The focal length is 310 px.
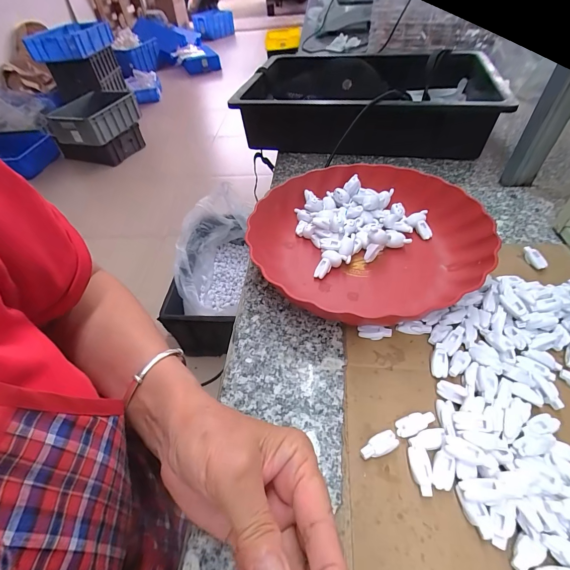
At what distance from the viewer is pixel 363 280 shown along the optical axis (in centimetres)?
33.6

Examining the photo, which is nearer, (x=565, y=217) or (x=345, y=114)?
(x=565, y=217)

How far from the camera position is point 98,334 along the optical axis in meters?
0.260

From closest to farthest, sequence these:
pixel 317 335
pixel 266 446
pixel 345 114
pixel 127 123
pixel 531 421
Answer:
pixel 266 446
pixel 531 421
pixel 317 335
pixel 345 114
pixel 127 123

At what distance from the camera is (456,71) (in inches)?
27.16

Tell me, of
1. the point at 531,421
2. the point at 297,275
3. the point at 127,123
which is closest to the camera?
the point at 531,421

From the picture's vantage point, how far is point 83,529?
0.154 m

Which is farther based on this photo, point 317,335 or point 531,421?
point 317,335

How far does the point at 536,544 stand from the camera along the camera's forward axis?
182 mm

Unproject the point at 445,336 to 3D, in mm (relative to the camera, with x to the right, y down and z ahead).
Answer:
(141, 45, 276)

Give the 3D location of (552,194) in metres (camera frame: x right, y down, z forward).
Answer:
(0.368, -0.124, 0.432)

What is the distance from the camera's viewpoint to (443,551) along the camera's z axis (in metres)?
0.189

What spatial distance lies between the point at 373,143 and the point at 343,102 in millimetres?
83

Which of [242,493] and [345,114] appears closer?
[242,493]

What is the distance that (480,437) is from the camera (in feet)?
0.693

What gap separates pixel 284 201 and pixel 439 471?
321 mm

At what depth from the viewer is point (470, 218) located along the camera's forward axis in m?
0.342

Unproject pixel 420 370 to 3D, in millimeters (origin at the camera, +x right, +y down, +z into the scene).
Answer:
(115, 73, 266)

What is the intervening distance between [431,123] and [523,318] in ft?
1.242

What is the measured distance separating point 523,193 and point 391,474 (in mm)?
426

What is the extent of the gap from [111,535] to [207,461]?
74 mm

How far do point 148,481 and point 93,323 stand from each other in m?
0.147

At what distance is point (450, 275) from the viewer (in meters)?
0.328
